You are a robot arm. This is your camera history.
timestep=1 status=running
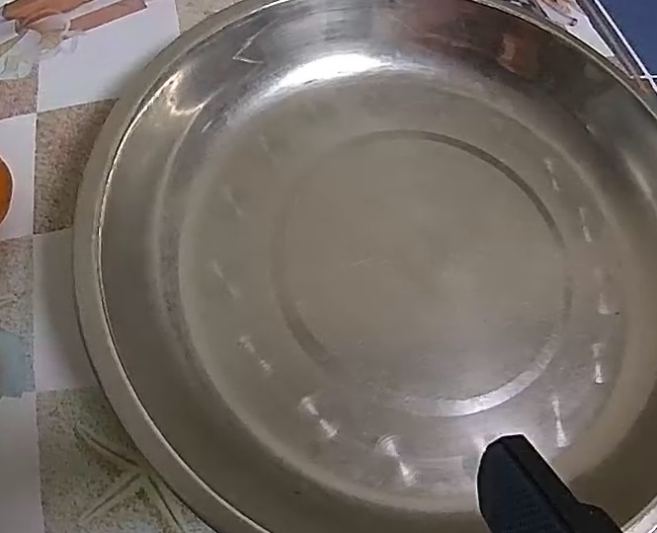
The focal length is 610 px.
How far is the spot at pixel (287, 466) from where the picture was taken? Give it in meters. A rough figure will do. 0.18 meters
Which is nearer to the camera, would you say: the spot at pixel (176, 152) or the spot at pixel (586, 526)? The spot at pixel (586, 526)
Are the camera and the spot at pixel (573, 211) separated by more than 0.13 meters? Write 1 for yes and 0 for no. 1
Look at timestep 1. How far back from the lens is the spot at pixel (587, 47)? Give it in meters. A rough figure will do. 0.23 meters
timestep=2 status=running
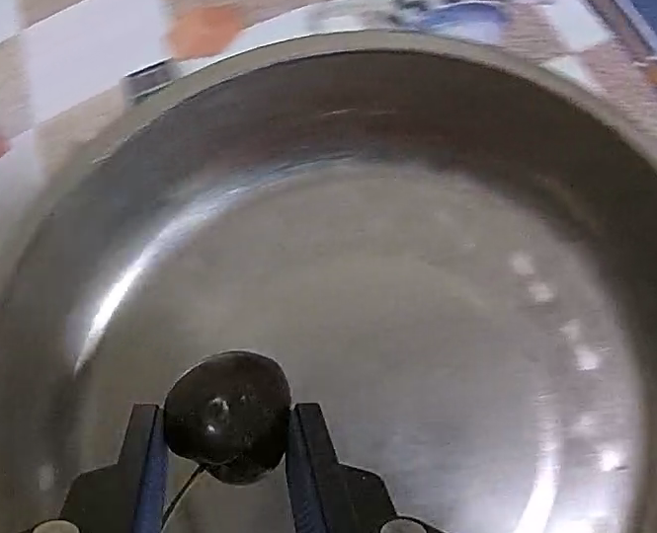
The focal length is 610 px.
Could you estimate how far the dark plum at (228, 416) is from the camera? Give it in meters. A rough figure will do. 0.11 meters
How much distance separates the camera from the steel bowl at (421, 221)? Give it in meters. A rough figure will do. 0.19 meters
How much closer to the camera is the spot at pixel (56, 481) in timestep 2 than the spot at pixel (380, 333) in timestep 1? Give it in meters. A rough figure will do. 0.04 meters
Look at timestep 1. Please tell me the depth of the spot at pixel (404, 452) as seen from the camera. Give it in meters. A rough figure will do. 0.19 meters
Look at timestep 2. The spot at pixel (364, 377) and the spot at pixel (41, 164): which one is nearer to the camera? The spot at pixel (364, 377)
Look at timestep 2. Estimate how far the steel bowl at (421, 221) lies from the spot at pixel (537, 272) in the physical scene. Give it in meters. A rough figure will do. 0.04 meters
